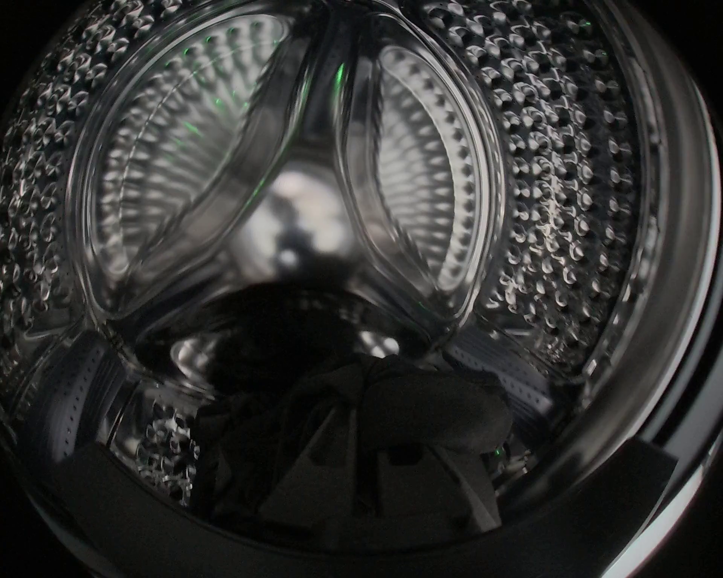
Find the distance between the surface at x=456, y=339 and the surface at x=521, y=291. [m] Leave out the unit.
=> 0.110
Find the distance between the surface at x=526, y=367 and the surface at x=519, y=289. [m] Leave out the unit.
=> 0.100
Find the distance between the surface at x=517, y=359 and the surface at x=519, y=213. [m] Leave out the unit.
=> 0.181
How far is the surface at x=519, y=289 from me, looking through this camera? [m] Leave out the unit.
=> 0.214
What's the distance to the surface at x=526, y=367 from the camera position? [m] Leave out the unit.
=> 0.166
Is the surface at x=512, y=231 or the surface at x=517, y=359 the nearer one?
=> surface at x=517, y=359
